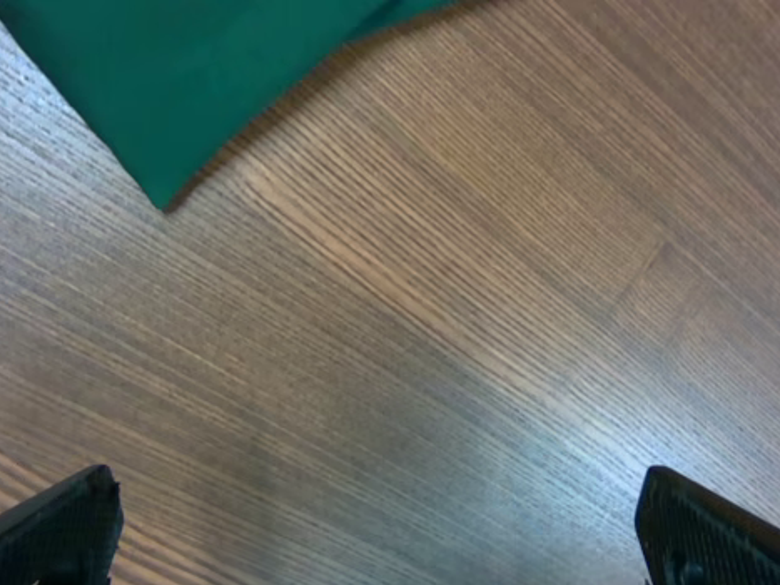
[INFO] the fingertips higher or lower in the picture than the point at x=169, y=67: Lower.
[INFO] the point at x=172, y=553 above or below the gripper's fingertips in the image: Below.
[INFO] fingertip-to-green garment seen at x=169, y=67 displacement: Left 6.2 cm / up 6.4 cm / forward 10.0 cm.
